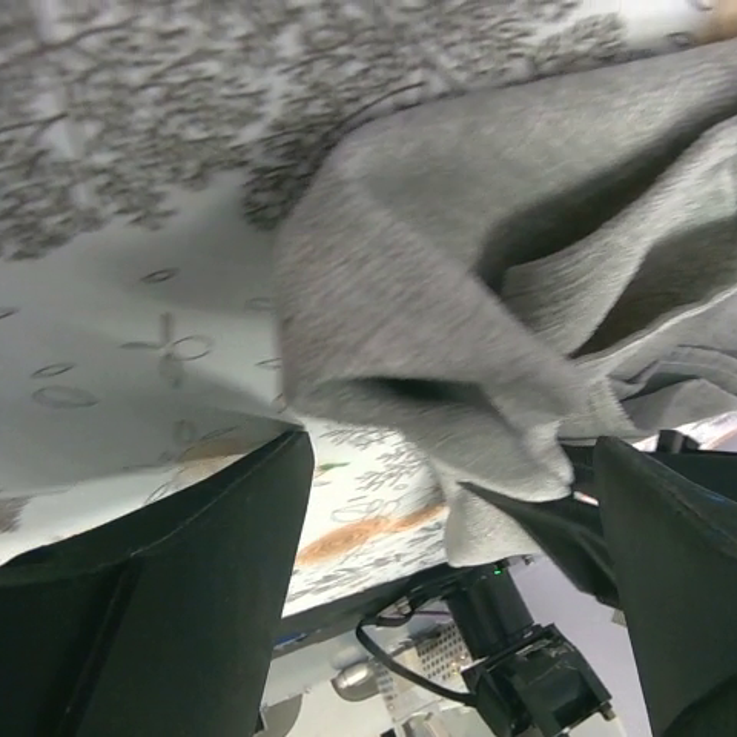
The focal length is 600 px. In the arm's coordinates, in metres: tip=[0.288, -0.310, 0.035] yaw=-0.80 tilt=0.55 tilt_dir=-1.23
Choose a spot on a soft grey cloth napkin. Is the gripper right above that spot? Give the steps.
Soft grey cloth napkin: at (618, 249)
Spot straight below the gripper: (414, 387)
Gap right in the picture: about 0.033 m
Gap up in the picture: about 0.058 m
Picture right, in the arm's axes = (cos(yaw), sin(yaw)) = (cos(-0.80), sin(-0.80)) = (0.697, -0.717)
Picture up, in the arm's axes = (-sin(yaw), cos(yaw)) = (0.717, 0.697)
Move = gap right * picture right + gap up * picture up = 0.033 * (0.697, -0.717) + 0.058 * (0.717, 0.697) = (0.065, 0.017) m
Target = tip + move = (0.288, -0.310) + (0.065, 0.017) = (0.353, -0.293) m
Distance to move = sqrt(0.065^2 + 0.017^2) = 0.067 m
Lined up (within 0.02 m)? 0.067 >= 0.02, so no
